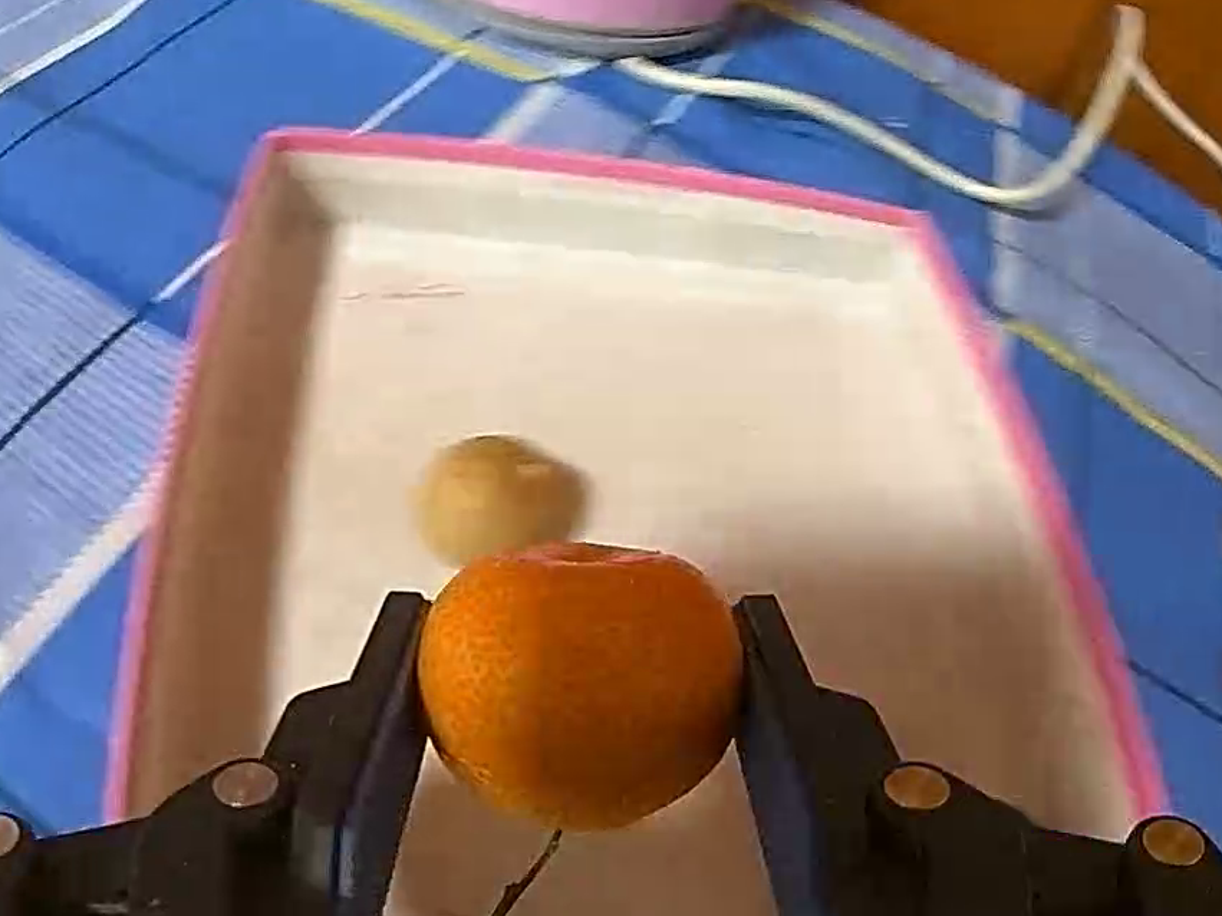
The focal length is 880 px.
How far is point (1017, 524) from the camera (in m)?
0.193
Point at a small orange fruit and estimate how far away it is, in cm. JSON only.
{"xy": [582, 675], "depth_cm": 9.1}
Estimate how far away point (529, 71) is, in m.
0.301
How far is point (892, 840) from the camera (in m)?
0.069
